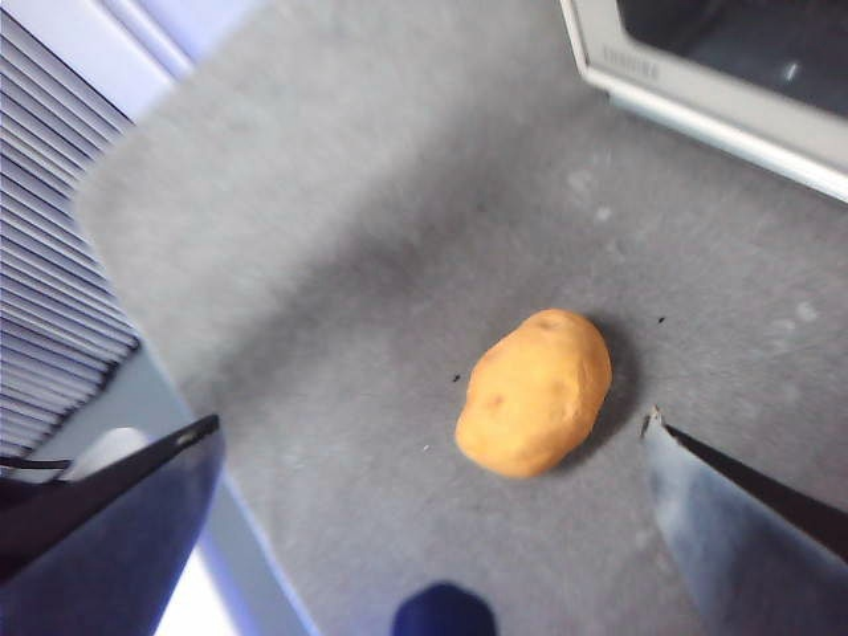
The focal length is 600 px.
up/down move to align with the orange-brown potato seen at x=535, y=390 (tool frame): 6.4 centimetres down.
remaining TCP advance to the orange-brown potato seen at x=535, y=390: 13.8 centimetres.
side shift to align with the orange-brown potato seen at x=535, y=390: 4.9 centimetres to the right.
